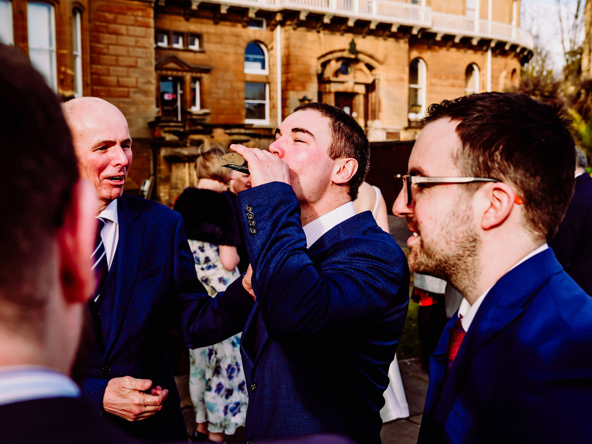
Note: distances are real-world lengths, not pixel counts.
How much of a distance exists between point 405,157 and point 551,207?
9161mm

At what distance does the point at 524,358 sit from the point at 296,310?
2.02 feet

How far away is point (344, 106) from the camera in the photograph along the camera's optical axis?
22.9 metres

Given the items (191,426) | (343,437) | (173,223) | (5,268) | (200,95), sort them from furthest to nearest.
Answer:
(200,95) → (191,426) → (173,223) → (343,437) → (5,268)

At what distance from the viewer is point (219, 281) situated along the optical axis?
428cm

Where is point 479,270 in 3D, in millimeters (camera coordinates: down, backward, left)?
(153, -1488, -583)

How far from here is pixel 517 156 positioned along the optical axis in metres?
1.44

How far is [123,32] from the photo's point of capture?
16388mm

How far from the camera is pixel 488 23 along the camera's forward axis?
86.7 ft

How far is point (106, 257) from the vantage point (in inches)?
78.2

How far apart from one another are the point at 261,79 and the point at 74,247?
68.5 ft

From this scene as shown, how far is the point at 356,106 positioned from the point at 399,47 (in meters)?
3.62

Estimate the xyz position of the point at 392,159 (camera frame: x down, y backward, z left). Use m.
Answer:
(-1.42, -10.65, -2.20)

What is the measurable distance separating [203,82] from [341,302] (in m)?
19.0

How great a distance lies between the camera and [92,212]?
608mm

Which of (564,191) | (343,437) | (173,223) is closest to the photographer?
(343,437)

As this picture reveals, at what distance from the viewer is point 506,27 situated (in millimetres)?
27156

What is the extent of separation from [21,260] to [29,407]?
15 centimetres

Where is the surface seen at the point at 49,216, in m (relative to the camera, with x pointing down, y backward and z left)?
(-0.01, -0.53, 0.29)

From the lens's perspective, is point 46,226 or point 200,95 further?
point 200,95

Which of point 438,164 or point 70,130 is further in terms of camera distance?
point 438,164

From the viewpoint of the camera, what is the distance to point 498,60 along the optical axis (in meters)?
27.3

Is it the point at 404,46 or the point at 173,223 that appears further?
the point at 404,46
